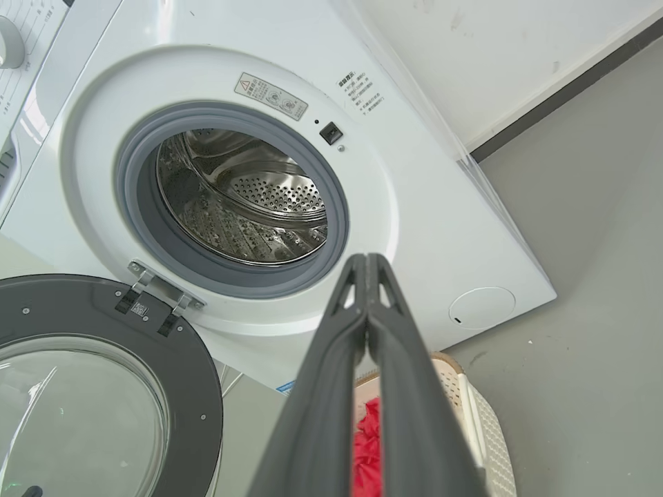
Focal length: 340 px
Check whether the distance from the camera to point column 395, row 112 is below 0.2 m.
no
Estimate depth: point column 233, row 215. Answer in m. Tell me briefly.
Close to 0.939 m.
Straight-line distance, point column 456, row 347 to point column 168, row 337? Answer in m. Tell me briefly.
Straight line: 0.540 m.
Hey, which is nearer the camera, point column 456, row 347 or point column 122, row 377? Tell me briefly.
Point column 122, row 377, by the look of it.
